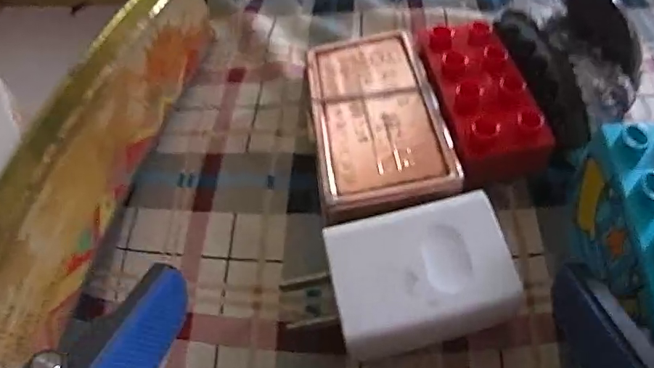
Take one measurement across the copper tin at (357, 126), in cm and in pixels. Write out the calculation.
Real size ≈ 4.1 cm
Endpoints: (315, 136), (437, 109)
Size in the image = √((437 - 315)² + (136 - 109)²) = 125 px
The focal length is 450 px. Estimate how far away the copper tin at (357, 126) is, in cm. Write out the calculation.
Distance = focal length × real size / size in the image = 450 × 4.1 / 125 = 14.8 cm
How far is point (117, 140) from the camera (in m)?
0.136
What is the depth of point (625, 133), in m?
0.106
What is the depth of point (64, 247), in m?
0.111
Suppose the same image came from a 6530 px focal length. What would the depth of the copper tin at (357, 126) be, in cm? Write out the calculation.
Distance = focal length × real size / size in the image = 6530 × 4.1 / 125 = 214.2 cm
